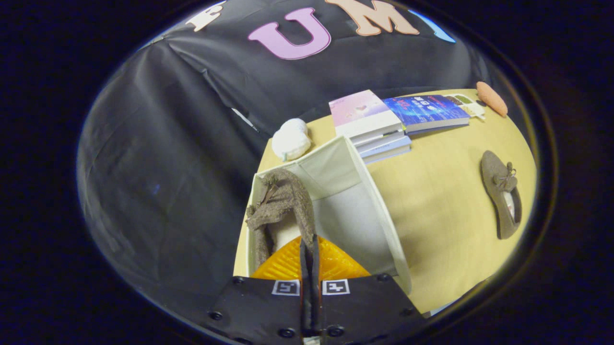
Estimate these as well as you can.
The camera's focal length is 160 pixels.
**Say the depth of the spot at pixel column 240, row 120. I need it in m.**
about 0.741 m

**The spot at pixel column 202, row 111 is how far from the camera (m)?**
about 0.531 m

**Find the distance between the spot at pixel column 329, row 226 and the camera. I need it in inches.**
about 12.8 in

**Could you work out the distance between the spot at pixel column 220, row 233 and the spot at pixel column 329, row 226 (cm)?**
about 49.5 cm

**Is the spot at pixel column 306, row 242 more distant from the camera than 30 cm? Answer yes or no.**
no

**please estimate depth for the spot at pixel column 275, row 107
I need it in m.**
about 0.730 m

